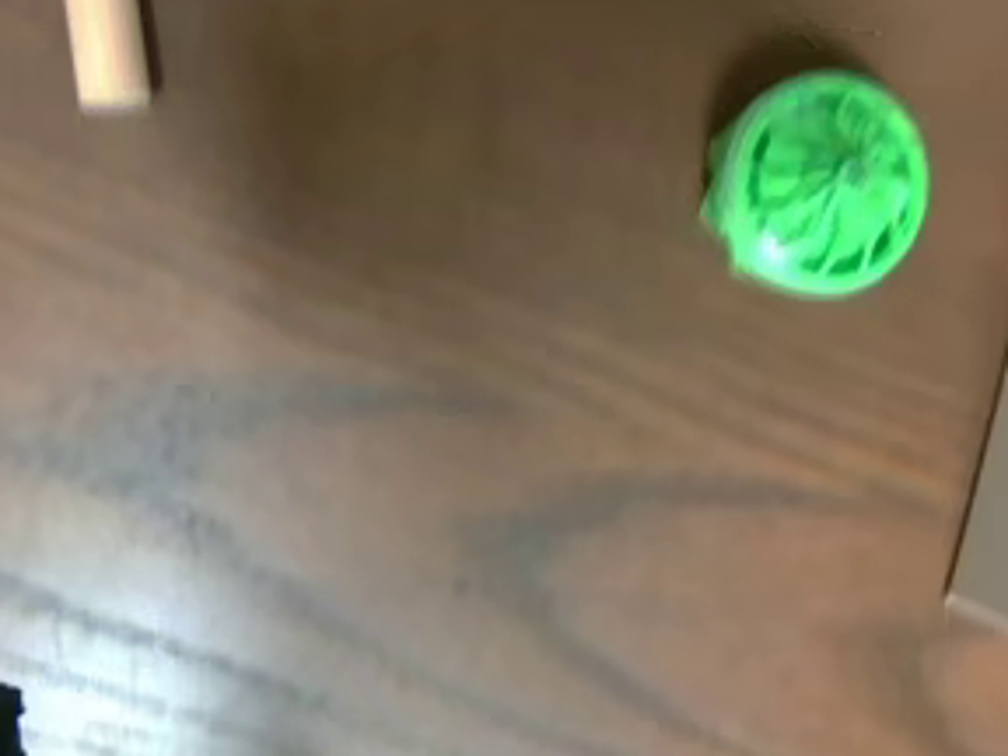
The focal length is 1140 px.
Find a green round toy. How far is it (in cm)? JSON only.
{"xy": [813, 208], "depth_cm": 26.6}
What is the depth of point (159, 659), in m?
0.265
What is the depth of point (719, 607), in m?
0.294
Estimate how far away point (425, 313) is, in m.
0.274
